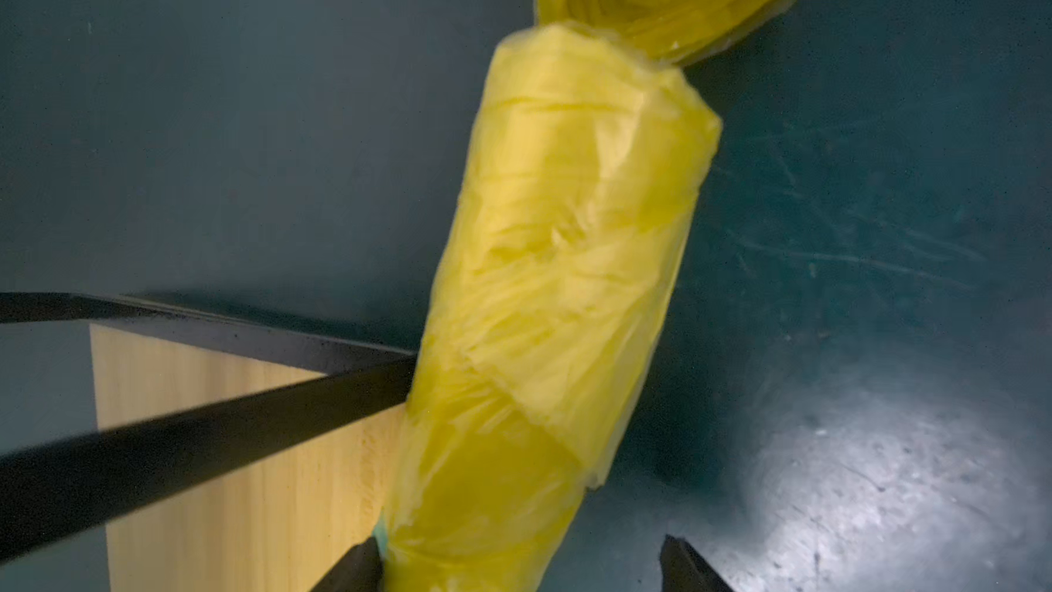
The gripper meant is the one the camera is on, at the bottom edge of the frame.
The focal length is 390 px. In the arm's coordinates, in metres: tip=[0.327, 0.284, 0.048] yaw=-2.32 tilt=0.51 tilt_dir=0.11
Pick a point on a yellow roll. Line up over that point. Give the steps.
Yellow roll: at (554, 274)
Where the gripper would land: (510, 568)
Gap right in the image ≈ 0.012 m
Gap up in the image ≈ 0.065 m
Image right, in the arm's axes = (cos(yaw), sin(yaw)) = (cos(-2.32), sin(-2.32)) = (-0.681, -0.732)
Image up, in the arm's axes = (-sin(yaw), cos(yaw)) = (0.732, -0.681)
Move = gap right × image right + gap up × image up = 0.012 × (-0.681, -0.732) + 0.065 × (0.732, -0.681) = (0.039, -0.053) m
Target = tip + move = (0.327, 0.284) + (0.039, -0.053) = (0.366, 0.231) m
Length of the move = √(0.039² + (-0.053)²) = 0.066 m
Lined up before moving (within 0.02 m)? 0.066 ≥ 0.02, so no
